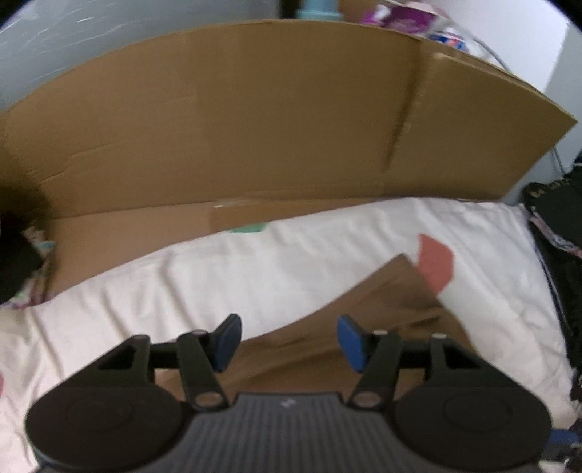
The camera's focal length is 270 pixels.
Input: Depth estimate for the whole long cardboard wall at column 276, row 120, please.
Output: Roughly 24.7 centimetres.
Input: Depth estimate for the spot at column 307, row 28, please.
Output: Roughly 16.1 centimetres.
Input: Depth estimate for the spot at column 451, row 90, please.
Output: Roughly 17.0 centimetres.
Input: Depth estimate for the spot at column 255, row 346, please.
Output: Roughly 23.2 centimetres.
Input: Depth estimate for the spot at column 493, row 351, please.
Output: Roughly 23.2 centimetres.
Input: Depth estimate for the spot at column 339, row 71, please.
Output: Roughly 18.8 centimetres.
